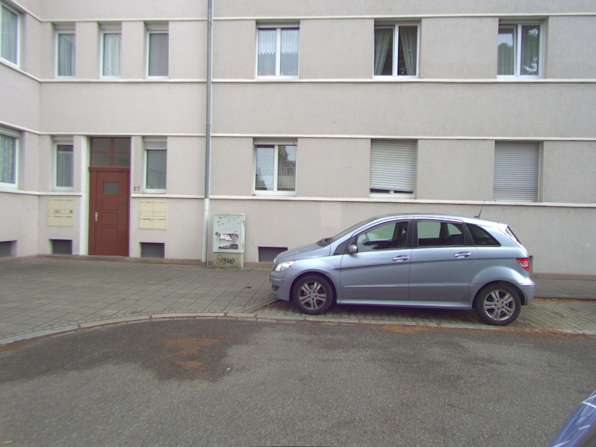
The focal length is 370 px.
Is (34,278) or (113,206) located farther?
(113,206)

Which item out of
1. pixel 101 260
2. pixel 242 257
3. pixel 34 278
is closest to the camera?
pixel 34 278

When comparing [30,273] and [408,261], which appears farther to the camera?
[30,273]

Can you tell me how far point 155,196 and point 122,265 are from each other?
194cm

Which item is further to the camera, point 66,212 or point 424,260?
point 66,212

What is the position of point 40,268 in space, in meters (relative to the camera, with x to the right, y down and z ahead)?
(-6.05, 1.01, 8.67)

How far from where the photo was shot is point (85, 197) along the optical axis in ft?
33.7

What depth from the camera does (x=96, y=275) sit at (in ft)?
26.5

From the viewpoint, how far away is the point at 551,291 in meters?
7.55

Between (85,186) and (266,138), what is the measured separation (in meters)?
5.22

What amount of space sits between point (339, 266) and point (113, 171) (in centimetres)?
764

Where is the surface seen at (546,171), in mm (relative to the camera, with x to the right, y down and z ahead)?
(6230, -1252, 9269)

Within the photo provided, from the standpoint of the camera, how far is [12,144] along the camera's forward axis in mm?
9744

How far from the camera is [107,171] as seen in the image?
33.7 ft

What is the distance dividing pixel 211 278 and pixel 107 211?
431cm

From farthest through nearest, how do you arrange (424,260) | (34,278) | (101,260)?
(101,260)
(34,278)
(424,260)

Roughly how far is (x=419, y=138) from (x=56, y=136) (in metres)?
9.92

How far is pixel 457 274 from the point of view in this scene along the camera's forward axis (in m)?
5.53

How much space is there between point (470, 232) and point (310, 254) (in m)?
2.46

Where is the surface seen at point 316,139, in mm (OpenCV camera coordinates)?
(490, -2123, 9676)

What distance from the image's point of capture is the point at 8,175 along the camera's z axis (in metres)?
9.66

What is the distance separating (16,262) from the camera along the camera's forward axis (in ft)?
31.1

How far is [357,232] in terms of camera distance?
5839 millimetres
